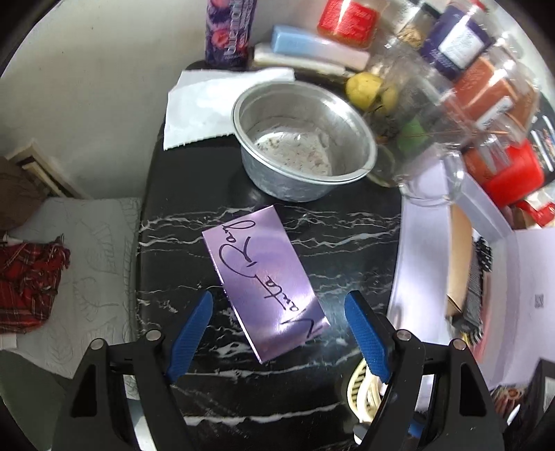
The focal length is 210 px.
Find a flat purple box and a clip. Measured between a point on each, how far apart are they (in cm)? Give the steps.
Flat purple box: at (263, 277), depth ≈ 12.5 cm
Clip: at (360, 392), depth ≈ 10.9 cm
Gap in the image plane ≈ 10.6 cm
Depth gap = 12.5 - 10.9 = 1.6 cm
Straight-line distance = √(gap in the image plane² + depth gap²) = √(10.6² + 1.6²) = 10.7 cm
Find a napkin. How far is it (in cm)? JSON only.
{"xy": [207, 103], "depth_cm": 16.2}
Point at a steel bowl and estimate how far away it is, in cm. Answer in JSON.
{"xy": [305, 146], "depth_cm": 16.9}
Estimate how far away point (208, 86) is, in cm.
16.2
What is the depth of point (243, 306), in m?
0.117
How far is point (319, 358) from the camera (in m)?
0.130
